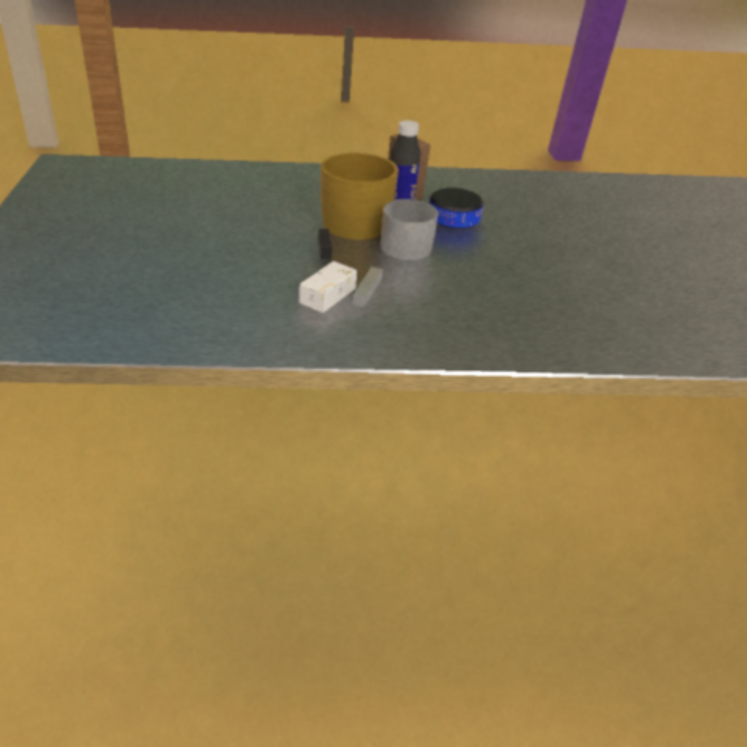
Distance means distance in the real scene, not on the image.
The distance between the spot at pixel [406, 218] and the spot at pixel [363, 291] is 20.5 cm.
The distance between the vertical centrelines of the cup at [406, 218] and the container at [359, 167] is 10.1 cm.
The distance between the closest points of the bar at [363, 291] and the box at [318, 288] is 0.9 cm.
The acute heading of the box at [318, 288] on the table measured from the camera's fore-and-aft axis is 28 deg.
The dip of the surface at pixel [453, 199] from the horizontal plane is 1 deg.
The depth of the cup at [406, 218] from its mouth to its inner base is 5.3 cm.
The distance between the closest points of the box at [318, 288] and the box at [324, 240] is 5.7 cm.
